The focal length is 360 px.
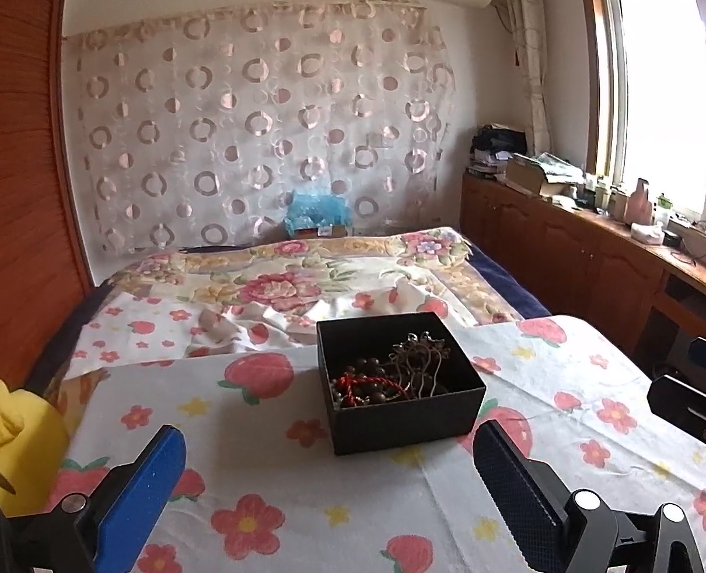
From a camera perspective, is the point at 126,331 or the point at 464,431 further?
the point at 126,331

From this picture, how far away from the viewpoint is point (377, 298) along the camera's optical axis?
41.57 inches

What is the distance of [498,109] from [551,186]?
869mm

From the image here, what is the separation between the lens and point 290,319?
0.953 meters

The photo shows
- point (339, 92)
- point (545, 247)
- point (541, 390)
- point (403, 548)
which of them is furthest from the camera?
point (339, 92)

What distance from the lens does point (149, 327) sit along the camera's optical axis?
0.865m

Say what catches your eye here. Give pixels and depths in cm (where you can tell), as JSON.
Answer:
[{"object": "flowered quilt", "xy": [307, 278], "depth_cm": 123.9}, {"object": "strawberry-and-flower cloth", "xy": [331, 570], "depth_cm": 18.0}, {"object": "black open box", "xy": [406, 418], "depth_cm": 26.4}, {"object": "wooden cabinet", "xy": [600, 257], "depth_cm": 125.7}, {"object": "red cord bracelet", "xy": [351, 381]}]

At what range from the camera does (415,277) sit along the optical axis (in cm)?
125.8

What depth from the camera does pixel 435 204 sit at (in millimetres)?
2226

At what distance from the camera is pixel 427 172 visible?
6.937 feet

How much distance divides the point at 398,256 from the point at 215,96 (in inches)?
53.39

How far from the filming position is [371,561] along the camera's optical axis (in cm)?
18.8

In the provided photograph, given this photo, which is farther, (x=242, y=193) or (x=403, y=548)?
(x=242, y=193)

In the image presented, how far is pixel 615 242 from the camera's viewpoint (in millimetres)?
1165

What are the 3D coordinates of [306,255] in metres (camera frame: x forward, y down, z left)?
(1.386, -0.121, 0.181)

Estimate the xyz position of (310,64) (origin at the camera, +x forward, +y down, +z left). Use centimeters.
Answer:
(175.4, -127.0, 21.6)

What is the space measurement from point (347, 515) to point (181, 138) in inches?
80.98

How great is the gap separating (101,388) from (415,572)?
0.372 m
